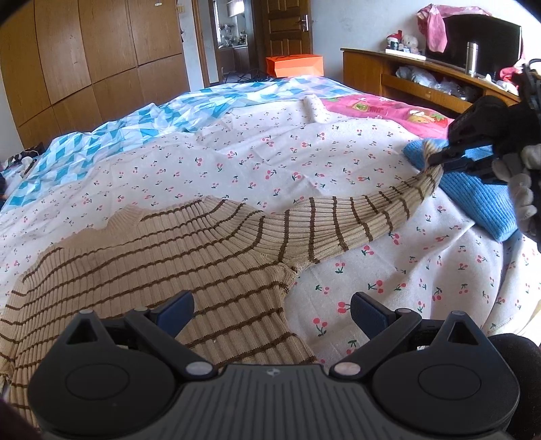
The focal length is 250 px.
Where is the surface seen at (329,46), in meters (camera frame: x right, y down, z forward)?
(0.522, -1.730, 1.795)

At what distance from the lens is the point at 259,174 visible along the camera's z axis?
36.7 centimetres

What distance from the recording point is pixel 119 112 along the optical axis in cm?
168.6

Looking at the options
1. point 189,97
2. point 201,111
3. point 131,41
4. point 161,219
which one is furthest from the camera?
point 131,41

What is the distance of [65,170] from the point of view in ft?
1.809

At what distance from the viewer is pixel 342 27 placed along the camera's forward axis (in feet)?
5.131

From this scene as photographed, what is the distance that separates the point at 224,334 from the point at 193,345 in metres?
0.029

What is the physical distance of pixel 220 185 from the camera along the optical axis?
15.14 inches

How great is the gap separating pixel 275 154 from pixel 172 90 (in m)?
2.013

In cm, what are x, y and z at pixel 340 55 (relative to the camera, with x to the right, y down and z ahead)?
(60.0, -159.1, 174.8)

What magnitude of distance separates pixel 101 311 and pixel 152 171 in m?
0.297

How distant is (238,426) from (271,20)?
3186 mm

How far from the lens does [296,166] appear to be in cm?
38.1

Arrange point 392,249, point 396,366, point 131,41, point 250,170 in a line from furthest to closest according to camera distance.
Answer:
point 131,41
point 250,170
point 392,249
point 396,366

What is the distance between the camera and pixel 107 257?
26.5 cm

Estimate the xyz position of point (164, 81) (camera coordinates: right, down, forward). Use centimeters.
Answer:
(-94.0, -133.5, 174.7)

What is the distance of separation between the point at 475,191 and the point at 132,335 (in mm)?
409

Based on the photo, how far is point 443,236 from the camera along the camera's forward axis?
0.257m

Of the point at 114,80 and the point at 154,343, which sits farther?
the point at 114,80

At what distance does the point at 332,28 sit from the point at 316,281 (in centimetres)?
242.5

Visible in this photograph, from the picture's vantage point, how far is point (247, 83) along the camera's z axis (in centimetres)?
105.4

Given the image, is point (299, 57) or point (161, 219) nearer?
point (161, 219)

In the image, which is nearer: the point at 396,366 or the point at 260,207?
the point at 396,366
